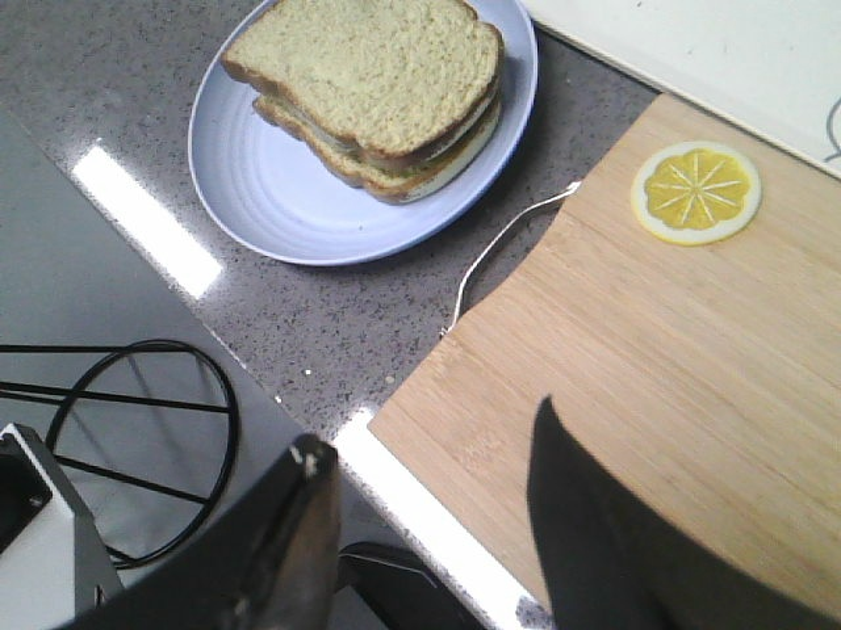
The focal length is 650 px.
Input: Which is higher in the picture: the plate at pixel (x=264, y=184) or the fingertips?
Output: In the picture, the plate at pixel (x=264, y=184) appears higher than the fingertips.
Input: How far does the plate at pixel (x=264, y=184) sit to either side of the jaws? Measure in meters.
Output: Maybe 0.105 meters left.
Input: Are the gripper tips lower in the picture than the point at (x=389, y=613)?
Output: No.
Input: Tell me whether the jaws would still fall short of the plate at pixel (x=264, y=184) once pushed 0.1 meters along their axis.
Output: Yes.
